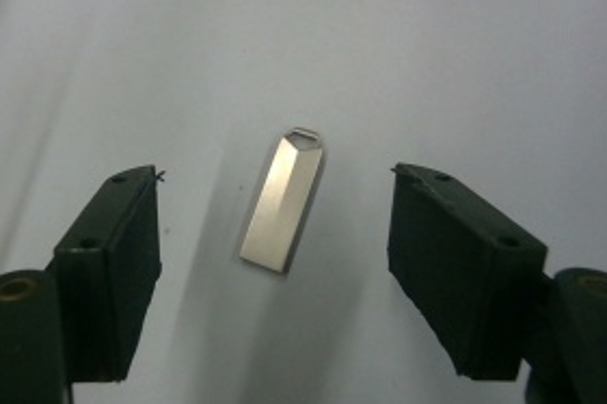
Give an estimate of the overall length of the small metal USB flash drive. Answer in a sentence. The longest side of the small metal USB flash drive is approximately 39 millimetres.
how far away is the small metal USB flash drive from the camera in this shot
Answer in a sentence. The small metal USB flash drive sits 127 millimetres from the camera.
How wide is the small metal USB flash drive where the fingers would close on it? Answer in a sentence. Side to side, the width of the small metal USB flash drive is about 13 millimetres.
